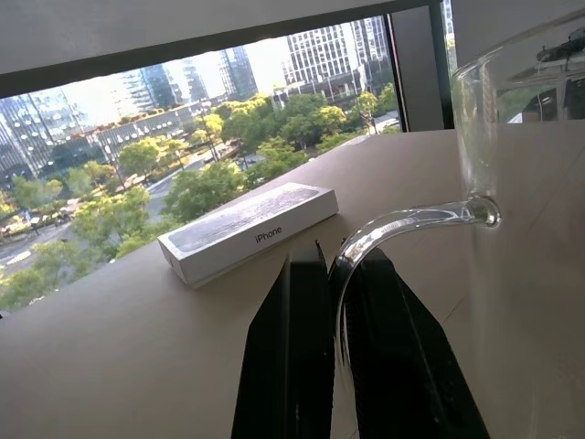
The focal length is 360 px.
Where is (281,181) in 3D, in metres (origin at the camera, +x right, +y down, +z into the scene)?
(-0.019, -0.053, 0.531)

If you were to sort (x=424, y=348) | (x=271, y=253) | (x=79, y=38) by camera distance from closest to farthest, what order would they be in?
(x=424, y=348) → (x=271, y=253) → (x=79, y=38)

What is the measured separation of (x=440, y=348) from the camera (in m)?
0.065

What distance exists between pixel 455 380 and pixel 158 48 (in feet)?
1.962

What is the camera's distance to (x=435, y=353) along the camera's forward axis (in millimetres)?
64

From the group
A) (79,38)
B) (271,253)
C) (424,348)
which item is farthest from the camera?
(79,38)

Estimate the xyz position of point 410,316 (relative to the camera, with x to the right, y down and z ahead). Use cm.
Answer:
(2.1, 1.8, 6.8)

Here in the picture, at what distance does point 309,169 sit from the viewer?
550mm

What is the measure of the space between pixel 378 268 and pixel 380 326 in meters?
0.015

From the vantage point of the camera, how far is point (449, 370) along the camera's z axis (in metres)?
0.062

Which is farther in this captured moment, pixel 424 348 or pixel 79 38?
pixel 79 38

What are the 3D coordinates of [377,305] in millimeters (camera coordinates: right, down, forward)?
(16, 16, 69)

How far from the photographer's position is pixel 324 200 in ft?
1.250

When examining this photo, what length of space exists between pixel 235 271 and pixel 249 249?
26 mm

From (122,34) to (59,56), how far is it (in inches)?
3.43

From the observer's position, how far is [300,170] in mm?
555

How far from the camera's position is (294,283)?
7.3 cm

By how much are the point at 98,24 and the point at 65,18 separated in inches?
1.47

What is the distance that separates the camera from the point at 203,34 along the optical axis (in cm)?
58.1

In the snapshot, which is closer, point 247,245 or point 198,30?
point 247,245

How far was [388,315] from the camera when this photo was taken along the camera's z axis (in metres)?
0.067

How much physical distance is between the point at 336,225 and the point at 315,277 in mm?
286
